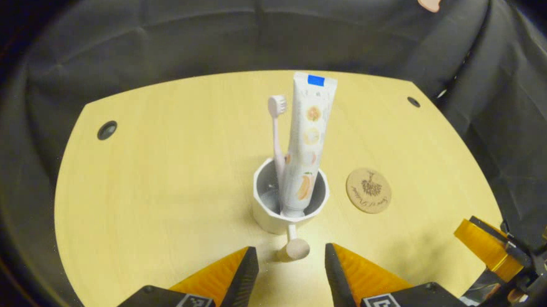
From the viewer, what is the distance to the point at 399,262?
9.55 inches

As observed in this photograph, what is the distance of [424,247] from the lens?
0.845 feet

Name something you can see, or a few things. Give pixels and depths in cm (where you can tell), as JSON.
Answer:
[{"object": "white ceramic cup", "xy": [272, 219]}, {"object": "dark printed design", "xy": [368, 189], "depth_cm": 33.0}, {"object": "pale wooden desktop", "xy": [157, 184], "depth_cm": 30.1}, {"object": "pale pink toothbrush", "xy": [276, 128]}]

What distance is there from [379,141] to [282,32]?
422 mm

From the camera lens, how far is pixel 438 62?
0.50 metres

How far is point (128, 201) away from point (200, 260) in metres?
0.17

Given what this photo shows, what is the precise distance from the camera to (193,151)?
0.35 meters

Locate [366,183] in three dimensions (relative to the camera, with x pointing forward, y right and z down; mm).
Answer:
(337, 171, 62)

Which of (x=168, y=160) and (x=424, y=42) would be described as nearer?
(x=168, y=160)

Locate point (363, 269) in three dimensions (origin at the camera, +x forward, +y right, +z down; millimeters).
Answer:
(91, 52, 79)

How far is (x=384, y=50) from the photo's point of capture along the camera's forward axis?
53.8 centimetres

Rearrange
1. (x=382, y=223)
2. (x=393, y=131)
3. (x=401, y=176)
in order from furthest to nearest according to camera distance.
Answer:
(x=393, y=131) > (x=401, y=176) > (x=382, y=223)

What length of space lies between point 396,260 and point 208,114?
49.3cm

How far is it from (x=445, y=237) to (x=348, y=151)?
0.32 metres

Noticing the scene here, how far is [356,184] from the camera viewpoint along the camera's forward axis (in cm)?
33.6

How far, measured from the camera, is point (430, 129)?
18.30 inches

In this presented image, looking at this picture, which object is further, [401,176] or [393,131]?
[393,131]

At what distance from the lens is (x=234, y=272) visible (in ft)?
0.32
